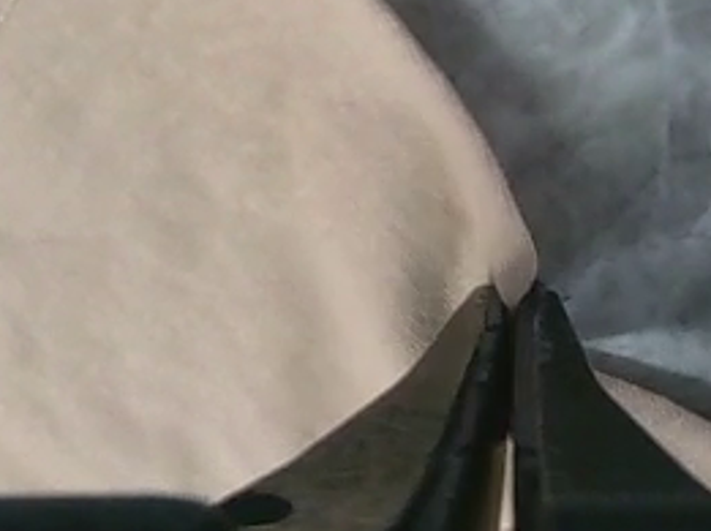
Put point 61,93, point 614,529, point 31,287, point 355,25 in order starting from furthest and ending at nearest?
1. point 31,287
2. point 61,93
3. point 355,25
4. point 614,529

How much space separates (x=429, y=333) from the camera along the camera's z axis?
6.08 inches

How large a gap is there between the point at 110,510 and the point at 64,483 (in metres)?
0.17

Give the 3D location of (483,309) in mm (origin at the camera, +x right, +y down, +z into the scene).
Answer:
(16, 5, 132)

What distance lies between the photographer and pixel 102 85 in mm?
155

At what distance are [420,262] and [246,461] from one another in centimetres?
5.4

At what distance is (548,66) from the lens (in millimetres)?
130

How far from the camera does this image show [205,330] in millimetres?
172

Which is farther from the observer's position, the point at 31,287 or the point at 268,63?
the point at 31,287

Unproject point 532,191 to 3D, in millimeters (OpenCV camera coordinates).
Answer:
(23, -10, 140)

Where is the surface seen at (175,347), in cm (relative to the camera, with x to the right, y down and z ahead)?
(-2.7, 1.2, 17.6)

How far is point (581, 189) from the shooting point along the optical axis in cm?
13.7

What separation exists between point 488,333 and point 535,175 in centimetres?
2.6

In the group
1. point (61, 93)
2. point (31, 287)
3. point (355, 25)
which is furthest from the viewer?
point (31, 287)

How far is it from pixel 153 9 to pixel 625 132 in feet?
0.21

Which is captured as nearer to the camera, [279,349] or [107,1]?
[107,1]

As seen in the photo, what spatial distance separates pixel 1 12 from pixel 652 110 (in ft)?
0.29

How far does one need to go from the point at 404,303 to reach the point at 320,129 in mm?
28

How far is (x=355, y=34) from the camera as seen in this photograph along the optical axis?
133 mm

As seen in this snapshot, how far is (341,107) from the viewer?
0.461 ft

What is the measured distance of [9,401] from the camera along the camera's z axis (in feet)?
0.65

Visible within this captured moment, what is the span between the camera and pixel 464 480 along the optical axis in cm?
8.6

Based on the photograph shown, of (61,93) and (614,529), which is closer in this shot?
(614,529)
